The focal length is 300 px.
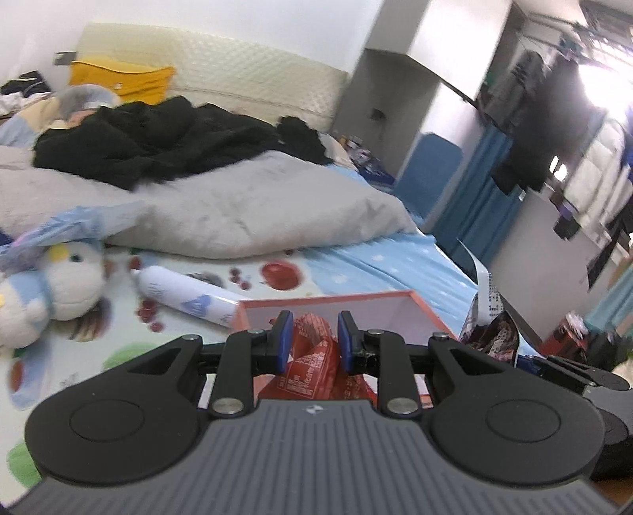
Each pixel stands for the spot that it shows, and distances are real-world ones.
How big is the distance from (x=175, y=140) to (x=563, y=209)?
1.50 meters

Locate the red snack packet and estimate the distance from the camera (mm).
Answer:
(314, 364), 116 mm

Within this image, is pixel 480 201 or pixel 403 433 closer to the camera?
pixel 403 433

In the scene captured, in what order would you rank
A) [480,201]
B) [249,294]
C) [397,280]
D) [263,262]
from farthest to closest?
[480,201]
[397,280]
[263,262]
[249,294]

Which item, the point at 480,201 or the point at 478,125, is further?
the point at 480,201

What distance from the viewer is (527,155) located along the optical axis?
1.16 metres

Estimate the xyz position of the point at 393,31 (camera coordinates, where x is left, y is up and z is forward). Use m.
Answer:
(-0.498, 1.410, 1.500)

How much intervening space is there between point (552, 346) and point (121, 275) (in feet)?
6.57

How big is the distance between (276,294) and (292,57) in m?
1.70

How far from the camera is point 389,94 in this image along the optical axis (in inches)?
80.14

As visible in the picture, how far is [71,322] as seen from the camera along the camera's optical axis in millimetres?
337

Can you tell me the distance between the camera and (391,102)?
2029mm

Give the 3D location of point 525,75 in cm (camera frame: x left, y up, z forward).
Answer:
(-112.2, 93.3, 108.2)

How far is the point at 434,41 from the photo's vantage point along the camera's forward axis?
4.644ft

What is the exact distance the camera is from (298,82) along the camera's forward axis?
174.5cm

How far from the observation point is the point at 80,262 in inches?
13.26

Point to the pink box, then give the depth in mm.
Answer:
(336, 303), 461 mm

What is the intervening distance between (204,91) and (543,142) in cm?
191.2

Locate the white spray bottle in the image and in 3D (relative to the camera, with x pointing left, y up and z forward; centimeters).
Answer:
[185, 295], at (20.7, -7.5, 43.3)

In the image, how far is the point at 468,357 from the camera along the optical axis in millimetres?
82
